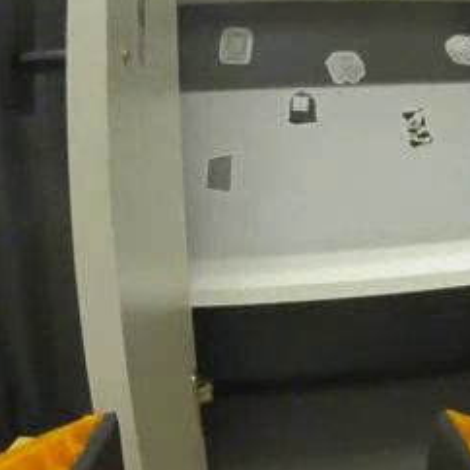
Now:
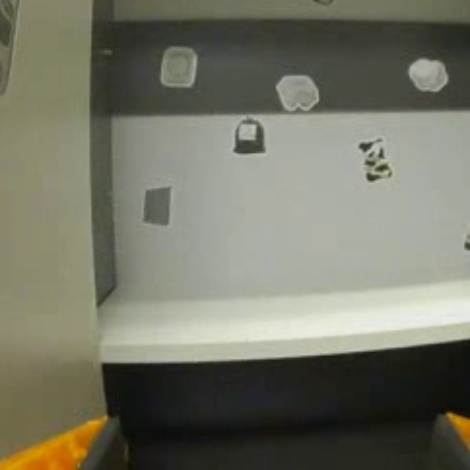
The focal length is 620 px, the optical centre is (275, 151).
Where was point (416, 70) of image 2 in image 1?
[453, 45]
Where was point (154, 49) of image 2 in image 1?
[213, 30]
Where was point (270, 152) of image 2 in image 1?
[321, 122]
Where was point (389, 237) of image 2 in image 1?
[431, 199]
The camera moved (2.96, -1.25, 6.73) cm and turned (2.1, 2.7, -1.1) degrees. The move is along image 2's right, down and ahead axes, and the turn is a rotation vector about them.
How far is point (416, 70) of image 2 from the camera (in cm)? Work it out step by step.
Match in image 1: (453, 45)
Lens distortion: too large to triangulate
Estimated depth ≈ 76.3 cm
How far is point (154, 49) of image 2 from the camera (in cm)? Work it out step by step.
Match in image 1: (213, 30)
Lens distortion: too large to triangulate
Estimated depth ≈ 71.4 cm
